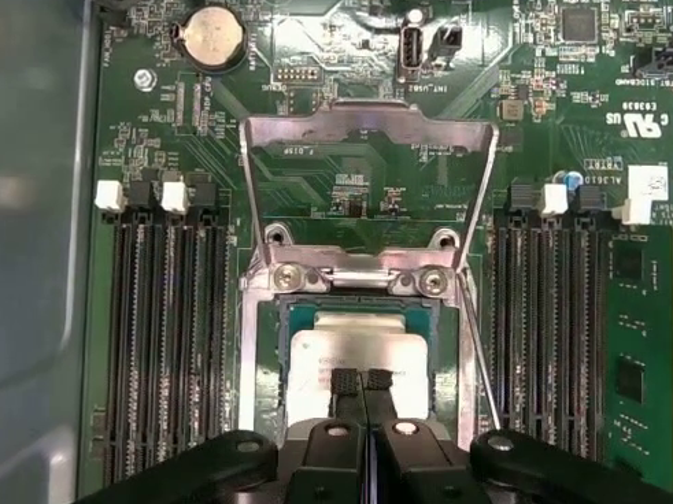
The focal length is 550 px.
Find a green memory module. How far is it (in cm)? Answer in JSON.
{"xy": [636, 355], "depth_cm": 15.5}
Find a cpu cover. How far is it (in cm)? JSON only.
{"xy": [369, 114], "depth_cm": 17.6}
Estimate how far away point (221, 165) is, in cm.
18.2
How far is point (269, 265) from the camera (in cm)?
17.5
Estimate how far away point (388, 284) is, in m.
0.172
